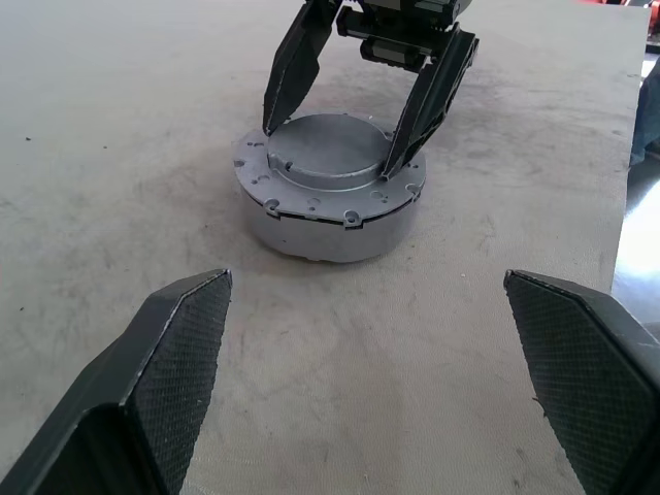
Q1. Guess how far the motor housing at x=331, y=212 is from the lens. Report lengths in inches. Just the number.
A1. 6.7

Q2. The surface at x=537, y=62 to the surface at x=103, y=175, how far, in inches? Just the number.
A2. 14.5

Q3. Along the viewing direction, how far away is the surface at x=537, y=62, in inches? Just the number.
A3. 14.3

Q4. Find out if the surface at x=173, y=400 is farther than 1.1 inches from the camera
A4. Yes

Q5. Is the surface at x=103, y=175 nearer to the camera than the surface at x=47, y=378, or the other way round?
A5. surface at x=47, y=378

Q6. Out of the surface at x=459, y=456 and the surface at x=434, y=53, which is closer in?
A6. surface at x=459, y=456

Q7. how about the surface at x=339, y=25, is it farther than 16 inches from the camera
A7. No

